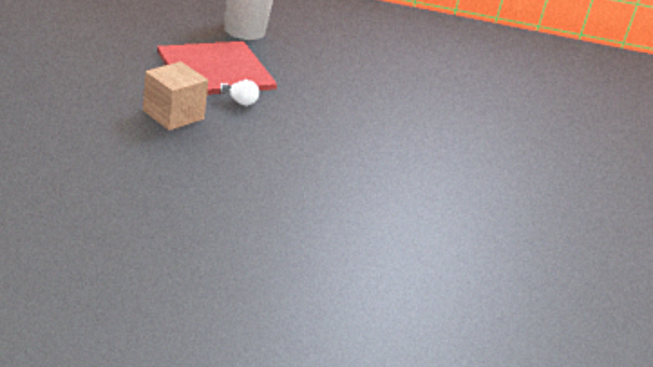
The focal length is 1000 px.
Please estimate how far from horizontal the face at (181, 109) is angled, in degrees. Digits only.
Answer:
90
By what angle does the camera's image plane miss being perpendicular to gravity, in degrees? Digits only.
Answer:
57
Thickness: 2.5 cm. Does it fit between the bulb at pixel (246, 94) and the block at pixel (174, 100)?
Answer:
yes
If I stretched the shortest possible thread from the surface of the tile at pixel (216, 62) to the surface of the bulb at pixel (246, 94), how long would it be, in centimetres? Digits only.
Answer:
0.8
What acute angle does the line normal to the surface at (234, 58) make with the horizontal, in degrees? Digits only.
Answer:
90
